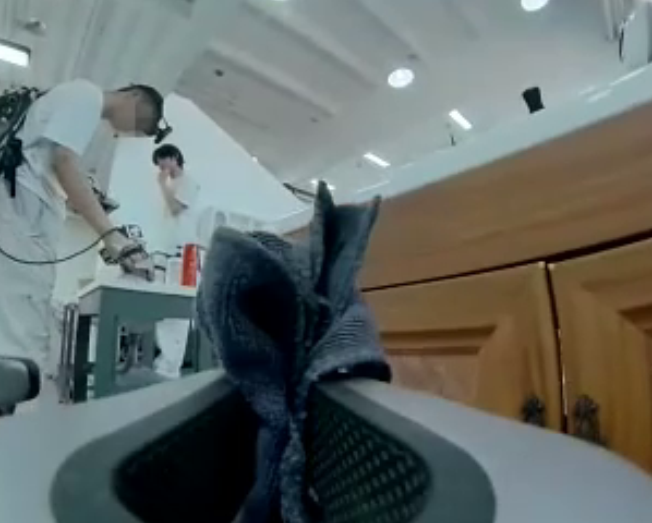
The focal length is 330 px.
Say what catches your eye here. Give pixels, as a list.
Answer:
- cloth (284,301)

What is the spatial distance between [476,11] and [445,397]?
303.19 inches

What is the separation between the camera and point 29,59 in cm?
168.9

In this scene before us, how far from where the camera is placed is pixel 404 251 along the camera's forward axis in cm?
26.6

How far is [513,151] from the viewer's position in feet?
0.687

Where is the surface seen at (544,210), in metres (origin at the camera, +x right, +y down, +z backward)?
(0.141, -0.029, -0.195)

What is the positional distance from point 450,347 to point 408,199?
0.119 meters

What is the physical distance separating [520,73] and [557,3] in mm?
1571

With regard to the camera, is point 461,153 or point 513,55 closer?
point 461,153

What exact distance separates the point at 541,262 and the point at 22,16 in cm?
351.7

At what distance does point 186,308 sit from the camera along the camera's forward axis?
107.4cm

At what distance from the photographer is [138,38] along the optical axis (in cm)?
212.7

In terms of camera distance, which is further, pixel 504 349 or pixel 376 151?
pixel 376 151

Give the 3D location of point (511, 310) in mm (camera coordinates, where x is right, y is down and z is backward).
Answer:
(122, 34, -208)

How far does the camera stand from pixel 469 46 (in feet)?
20.233

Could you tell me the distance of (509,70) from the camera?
223.20 inches

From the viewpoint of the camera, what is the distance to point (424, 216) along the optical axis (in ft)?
0.840

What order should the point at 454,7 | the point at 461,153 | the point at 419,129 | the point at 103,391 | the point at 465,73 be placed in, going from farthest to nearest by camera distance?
the point at 419,129, the point at 465,73, the point at 454,7, the point at 103,391, the point at 461,153
